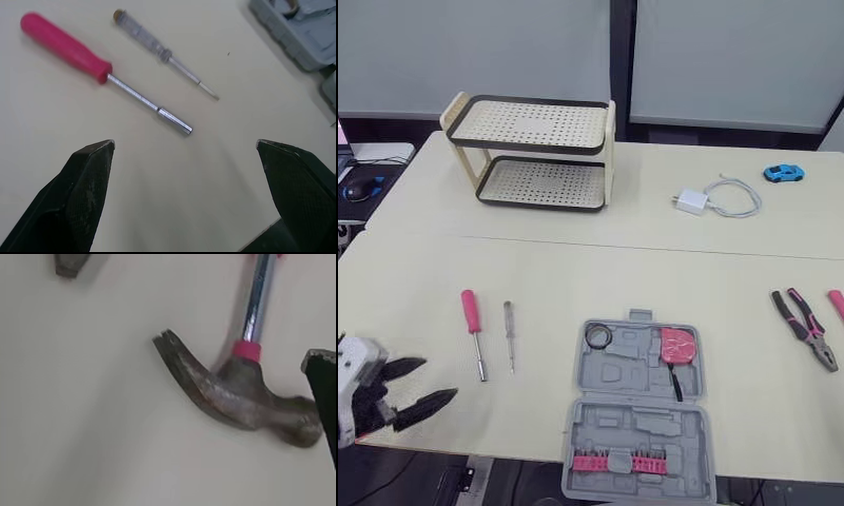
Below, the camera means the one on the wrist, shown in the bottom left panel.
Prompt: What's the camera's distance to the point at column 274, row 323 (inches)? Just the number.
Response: 8.9

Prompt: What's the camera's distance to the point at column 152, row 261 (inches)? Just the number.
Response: 8.4

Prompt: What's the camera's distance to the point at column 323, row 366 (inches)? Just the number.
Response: 4.0

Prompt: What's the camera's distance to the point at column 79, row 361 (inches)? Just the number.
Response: 7.8

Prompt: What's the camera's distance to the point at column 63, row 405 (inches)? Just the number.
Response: 7.6

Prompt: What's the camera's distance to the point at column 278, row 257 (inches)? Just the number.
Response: 8.9

